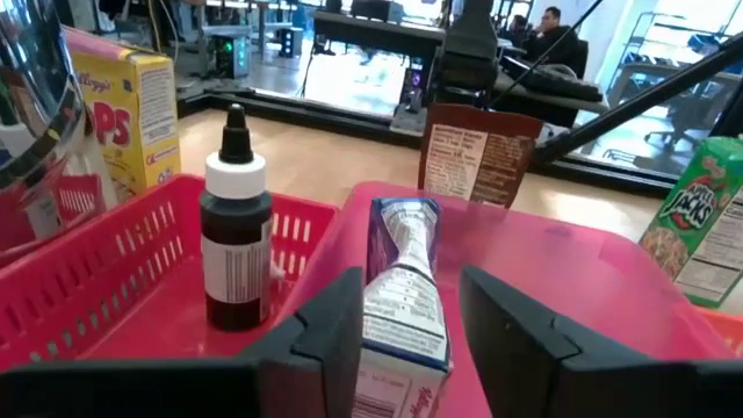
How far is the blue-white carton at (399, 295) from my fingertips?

About 1.2 in.

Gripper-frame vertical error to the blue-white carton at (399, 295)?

0.8 in down.

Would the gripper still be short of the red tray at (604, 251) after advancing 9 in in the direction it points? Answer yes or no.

No.

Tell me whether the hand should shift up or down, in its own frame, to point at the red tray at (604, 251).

Down.

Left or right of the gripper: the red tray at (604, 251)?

Right.

